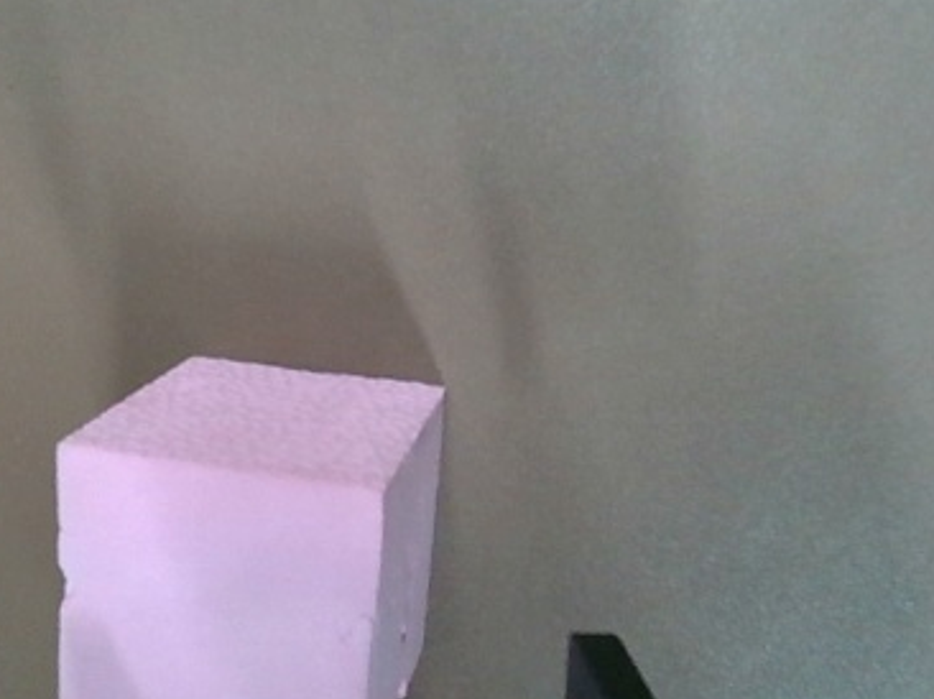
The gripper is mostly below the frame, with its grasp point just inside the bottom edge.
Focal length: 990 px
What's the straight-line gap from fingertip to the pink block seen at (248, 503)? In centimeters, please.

Approximately 3.0 cm

